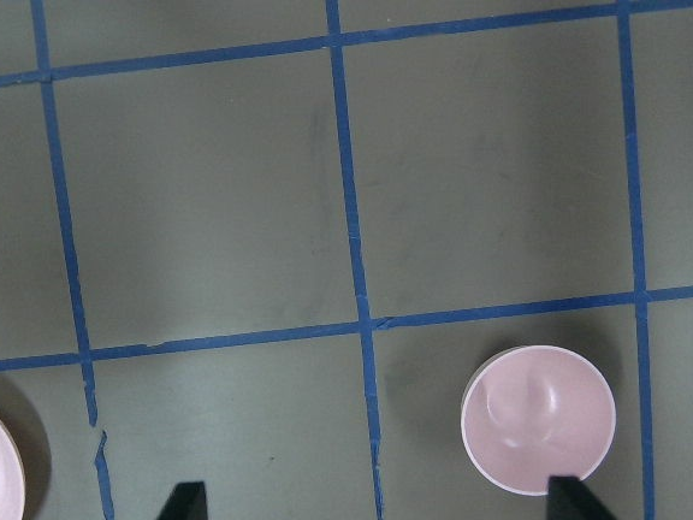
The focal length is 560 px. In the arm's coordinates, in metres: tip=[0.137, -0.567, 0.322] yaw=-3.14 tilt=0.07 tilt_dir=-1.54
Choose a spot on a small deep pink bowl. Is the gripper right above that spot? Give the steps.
Small deep pink bowl: pixel (539, 406)
Going straight down, the gripper lands at: (350, 344)
Error right in the picture ≈ 0.160 m
Error up in the picture ≈ -0.056 m
Picture right, in the arm's axes = (cos(yaw), sin(yaw)) = (cos(-3.14), sin(-3.14)) = (-1.000, -0.002)
Picture up, in the arm's axes = (-sin(yaw), cos(yaw)) = (0.002, -1.000)
Move = error right × picture right + error up × picture up = 0.160 × (-1.000, -0.002) + (-0.056) × (0.002, -1.000) = (-0.160, 0.056) m
Target = tip + move = (0.137, -0.567) + (-0.160, 0.056) = (-0.023, -0.511) m
Distance to move = √((-0.160)² + 0.056²) = 0.170 m
Lined up (within 0.02 m)? 0.170 ≥ 0.02, so no
